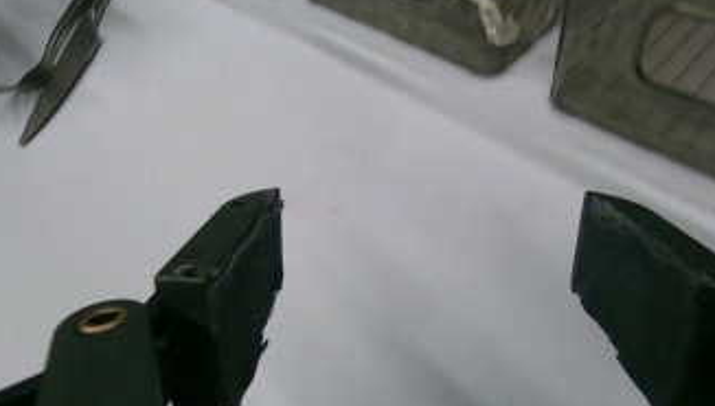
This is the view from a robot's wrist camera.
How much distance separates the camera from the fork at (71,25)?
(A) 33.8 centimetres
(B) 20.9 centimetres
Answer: (A) 33.8 centimetres
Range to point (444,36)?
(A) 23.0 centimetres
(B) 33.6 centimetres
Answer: (A) 23.0 centimetres
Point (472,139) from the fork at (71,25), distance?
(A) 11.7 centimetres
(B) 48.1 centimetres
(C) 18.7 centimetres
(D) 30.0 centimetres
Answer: (D) 30.0 centimetres
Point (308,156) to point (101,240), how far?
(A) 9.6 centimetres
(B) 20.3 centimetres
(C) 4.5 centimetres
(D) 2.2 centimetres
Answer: (A) 9.6 centimetres
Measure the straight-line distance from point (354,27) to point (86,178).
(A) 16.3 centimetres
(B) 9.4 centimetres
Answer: (A) 16.3 centimetres
